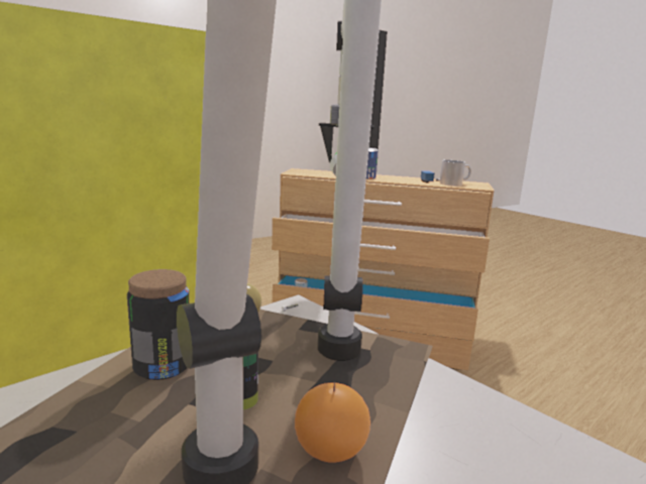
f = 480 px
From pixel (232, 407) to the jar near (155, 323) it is 8 inches.
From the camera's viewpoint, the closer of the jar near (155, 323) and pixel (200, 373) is pixel (200, 373).
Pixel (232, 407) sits 18 inches from the camera.
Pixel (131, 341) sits 25 inches from the camera.
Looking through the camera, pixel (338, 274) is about 27 inches away.
